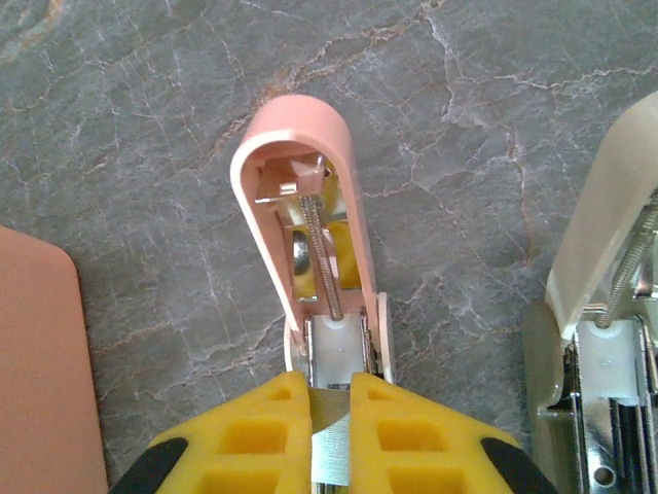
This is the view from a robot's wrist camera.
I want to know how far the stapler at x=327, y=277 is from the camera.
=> Approximately 9.6 cm
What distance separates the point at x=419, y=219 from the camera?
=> Approximately 12.8 cm
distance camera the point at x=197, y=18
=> Approximately 15.7 cm
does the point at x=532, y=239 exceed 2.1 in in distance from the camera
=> Yes
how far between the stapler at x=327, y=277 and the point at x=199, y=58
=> Approximately 11.0 cm
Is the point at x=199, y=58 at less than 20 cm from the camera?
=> Yes
